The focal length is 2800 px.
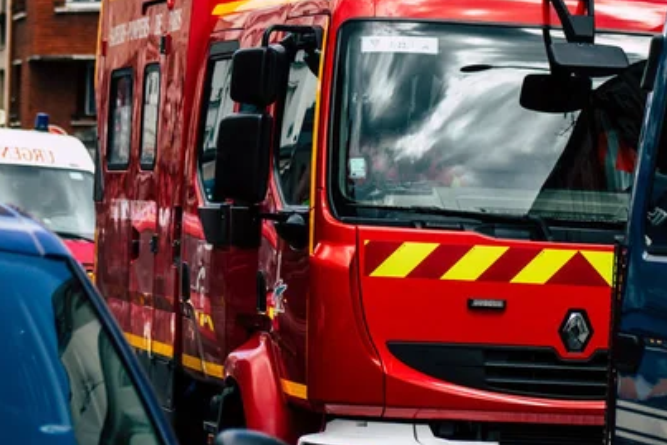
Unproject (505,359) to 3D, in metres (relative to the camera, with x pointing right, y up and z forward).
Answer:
(0.68, -0.54, 11.09)

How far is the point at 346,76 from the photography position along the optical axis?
37.1 ft

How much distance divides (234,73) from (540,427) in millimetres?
1924

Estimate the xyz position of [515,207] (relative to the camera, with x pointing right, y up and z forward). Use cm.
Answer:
(73, 6, 1125)

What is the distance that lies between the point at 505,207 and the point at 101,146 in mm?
5758

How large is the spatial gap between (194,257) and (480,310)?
8.62 ft

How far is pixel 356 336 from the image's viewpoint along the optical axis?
1099cm

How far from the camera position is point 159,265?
14436 mm

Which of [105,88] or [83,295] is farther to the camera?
[105,88]

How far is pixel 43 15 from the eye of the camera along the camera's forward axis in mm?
72761

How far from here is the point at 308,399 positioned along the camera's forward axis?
11109 mm

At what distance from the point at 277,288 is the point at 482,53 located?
1.30m

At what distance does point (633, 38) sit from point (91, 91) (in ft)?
200

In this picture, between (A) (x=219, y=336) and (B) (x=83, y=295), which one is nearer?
(B) (x=83, y=295)

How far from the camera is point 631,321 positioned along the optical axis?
8403 millimetres

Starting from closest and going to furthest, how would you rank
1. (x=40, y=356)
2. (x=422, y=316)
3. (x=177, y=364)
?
(x=40, y=356) < (x=422, y=316) < (x=177, y=364)

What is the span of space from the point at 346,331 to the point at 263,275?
3.46 ft

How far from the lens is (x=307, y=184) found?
37.3ft

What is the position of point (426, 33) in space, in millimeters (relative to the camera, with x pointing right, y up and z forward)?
(380, 773, 11471)

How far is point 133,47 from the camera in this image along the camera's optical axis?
50.6ft

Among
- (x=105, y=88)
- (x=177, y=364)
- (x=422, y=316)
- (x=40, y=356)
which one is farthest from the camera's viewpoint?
(x=105, y=88)

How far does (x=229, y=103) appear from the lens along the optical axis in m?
12.8

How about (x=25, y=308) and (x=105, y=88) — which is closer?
(x=25, y=308)
